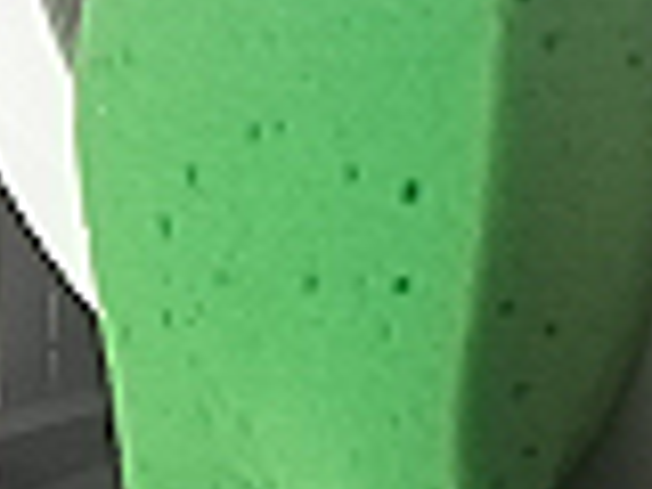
Operator: In terms of depth, which comes first from the camera: the surface at x=101, y=444 or the surface at x=69, y=12?
Robot: surface at x=69, y=12
Operator: In terms of depth, which comes first from the camera: the surface at x=44, y=28 or the surface at x=52, y=411?
Robot: surface at x=44, y=28
Operator: What's the camera depth reading for the surface at x=52, y=150, in m? Round it. Just the number.
Robot: 0.32
Operator: Estimate, in the real 3D scene, the distance from the surface at x=44, y=28 to the surface at x=44, y=207. Measure in m. Round it. Just the number.
Robot: 0.08
Operator: How far back from the lens is the surface at x=20, y=12, in m? Round it. Just the number.
Robot: 0.32
Operator: From where this photo was taken, how far away is the surface at x=44, y=207, in m? Round it. Just the number.
Robot: 0.33
